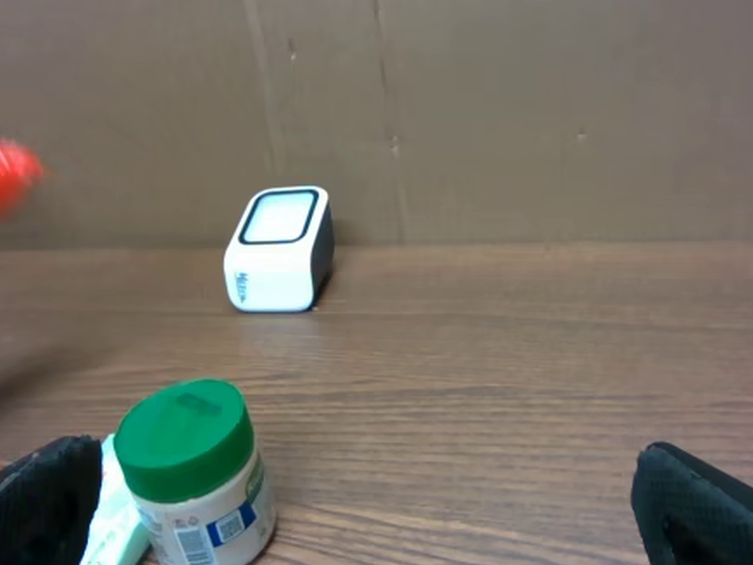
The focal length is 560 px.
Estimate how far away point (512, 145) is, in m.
0.574
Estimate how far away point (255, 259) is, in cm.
52.8
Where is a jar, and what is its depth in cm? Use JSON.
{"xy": [185, 440], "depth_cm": 26.7}
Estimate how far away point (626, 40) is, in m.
0.504
